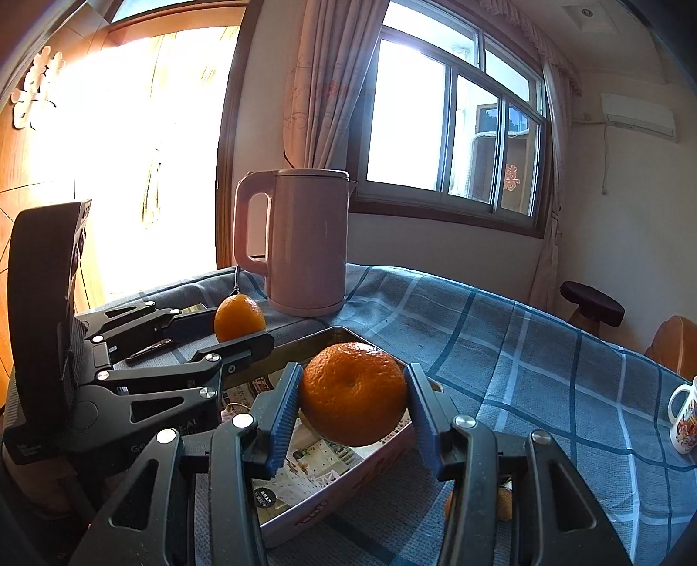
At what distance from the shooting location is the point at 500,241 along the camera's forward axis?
163.0 cm

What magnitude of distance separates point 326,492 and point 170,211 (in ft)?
3.875

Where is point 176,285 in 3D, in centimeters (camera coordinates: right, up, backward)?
(-30.9, 2.6, -39.8)

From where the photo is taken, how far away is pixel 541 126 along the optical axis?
1.447 meters

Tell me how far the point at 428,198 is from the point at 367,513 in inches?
57.05

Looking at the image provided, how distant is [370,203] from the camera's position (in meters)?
1.171

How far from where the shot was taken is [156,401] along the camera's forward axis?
8.2 centimetres

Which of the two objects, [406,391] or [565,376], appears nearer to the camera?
[406,391]

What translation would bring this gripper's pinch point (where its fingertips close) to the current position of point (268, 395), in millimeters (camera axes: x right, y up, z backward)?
(-32, 1, 38)

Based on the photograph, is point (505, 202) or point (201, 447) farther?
point (505, 202)

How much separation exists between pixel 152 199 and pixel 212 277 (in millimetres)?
896

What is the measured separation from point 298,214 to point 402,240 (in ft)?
3.352

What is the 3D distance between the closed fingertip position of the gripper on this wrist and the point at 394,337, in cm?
25.8

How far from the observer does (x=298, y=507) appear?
113mm

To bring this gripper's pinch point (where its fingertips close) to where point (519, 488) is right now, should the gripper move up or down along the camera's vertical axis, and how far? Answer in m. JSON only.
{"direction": "down", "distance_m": 0.019}

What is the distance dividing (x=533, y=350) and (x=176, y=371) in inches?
16.63

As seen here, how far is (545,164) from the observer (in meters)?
1.581

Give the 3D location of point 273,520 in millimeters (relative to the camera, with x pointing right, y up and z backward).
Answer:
(-42, -117, -102)

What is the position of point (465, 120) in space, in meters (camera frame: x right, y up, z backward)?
(0.700, 1.111, -1.271)

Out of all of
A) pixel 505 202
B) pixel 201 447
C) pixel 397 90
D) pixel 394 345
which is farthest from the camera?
pixel 505 202

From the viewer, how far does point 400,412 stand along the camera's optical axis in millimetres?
100

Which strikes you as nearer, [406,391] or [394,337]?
[406,391]

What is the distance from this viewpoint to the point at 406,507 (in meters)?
0.153

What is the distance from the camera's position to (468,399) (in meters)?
0.271

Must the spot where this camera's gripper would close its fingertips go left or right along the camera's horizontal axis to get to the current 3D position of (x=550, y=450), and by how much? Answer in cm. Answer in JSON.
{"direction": "right", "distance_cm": 5.8}

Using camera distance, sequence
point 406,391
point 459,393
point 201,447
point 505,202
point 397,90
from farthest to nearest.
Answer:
point 505,202 > point 397,90 > point 459,393 > point 406,391 > point 201,447

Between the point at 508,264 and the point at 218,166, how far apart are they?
76.29 inches
